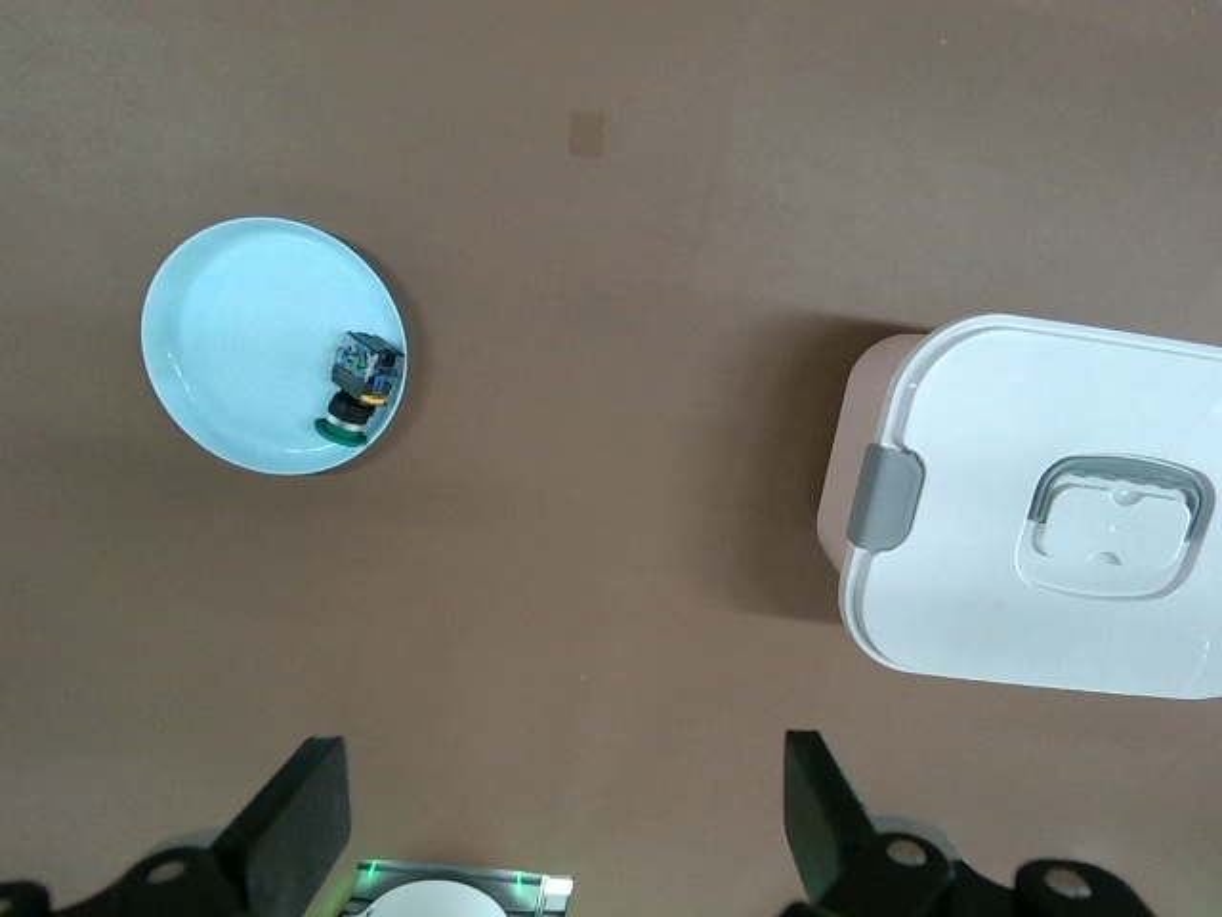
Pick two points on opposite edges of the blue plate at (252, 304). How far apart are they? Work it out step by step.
Real size ~ 18.4 cm
Opposite edges: (220, 457), (315, 230)
Apparent size = sqrt((315 - 220)**2 + (457 - 230)**2) = 246 px
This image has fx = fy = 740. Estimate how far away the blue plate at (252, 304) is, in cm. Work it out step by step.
Distance from the camera = focal length * real size / apparent size = 740 * 18.4 / 246 = 55.3 cm
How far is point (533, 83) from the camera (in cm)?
51.6
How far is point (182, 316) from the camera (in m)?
0.535
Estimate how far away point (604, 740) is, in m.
0.661
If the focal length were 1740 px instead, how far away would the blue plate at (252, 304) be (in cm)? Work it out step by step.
Distance from the camera = focal length * real size / apparent size = 1740 * 18.4 / 246 = 130.1 cm
